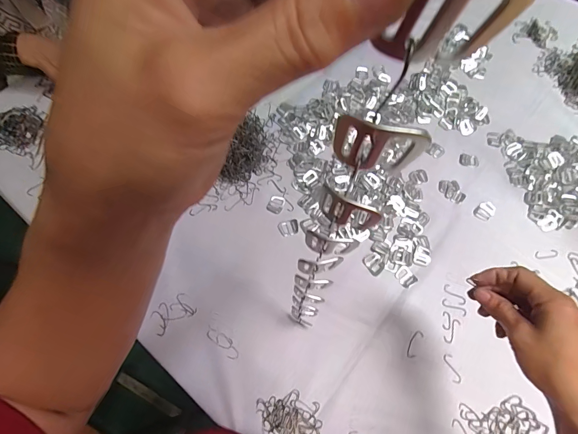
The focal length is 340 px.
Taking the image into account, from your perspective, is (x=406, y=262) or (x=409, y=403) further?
(x=406, y=262)

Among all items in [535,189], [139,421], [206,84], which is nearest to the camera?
[206,84]

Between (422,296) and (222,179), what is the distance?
38.5cm

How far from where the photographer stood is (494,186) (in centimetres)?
62.2

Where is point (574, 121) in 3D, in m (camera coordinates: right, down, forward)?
(0.584, -0.196, 0.697)

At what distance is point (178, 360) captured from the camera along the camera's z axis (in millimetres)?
478

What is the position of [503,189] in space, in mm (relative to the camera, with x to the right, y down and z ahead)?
(392, -49, 620)

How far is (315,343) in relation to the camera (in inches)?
19.41

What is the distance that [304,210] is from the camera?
0.585 meters

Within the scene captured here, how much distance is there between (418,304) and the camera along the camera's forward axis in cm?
52.3

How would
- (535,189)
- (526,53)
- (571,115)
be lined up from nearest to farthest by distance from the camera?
(535,189), (571,115), (526,53)

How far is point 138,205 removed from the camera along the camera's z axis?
3.86 inches

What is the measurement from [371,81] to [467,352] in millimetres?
544

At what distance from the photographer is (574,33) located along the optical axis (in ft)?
2.692

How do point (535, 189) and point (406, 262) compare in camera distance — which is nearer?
point (406, 262)

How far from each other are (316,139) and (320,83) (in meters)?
0.155

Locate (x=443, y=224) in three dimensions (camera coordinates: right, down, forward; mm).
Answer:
(264, 13, 581)

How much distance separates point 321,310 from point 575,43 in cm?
88.0

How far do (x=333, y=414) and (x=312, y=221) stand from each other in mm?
285

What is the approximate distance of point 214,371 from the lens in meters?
0.477

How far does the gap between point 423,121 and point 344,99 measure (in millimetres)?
165

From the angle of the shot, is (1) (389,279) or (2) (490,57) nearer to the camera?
(1) (389,279)

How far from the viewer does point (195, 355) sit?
1.583 ft
